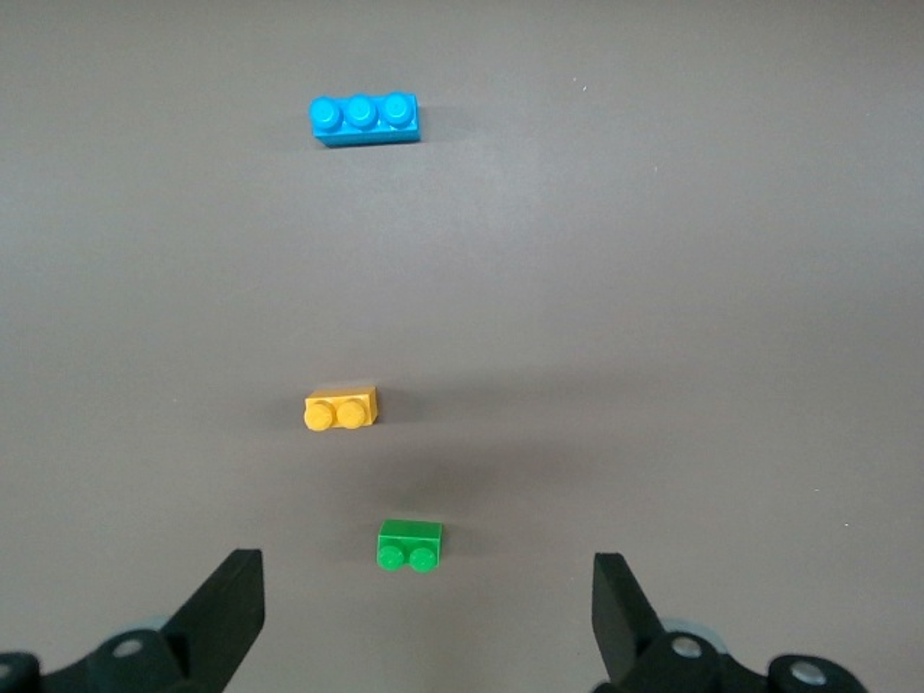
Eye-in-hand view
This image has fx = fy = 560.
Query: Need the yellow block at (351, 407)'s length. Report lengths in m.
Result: It's 0.067 metres long.
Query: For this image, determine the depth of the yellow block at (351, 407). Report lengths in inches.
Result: Roughly 21.0 inches from the viewpoint.
